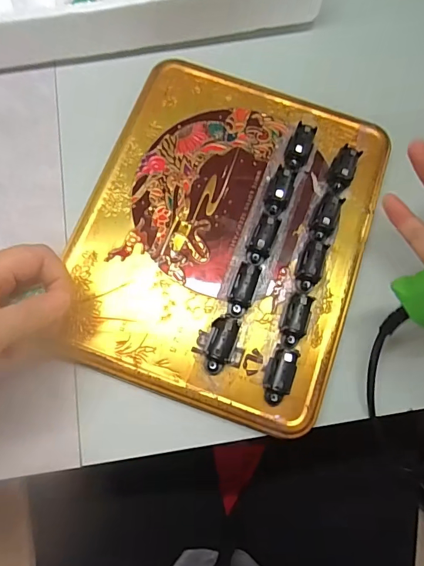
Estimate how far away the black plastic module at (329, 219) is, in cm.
28.5
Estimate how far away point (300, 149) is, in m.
0.289
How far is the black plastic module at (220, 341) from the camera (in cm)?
25.8
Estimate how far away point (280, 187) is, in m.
0.281
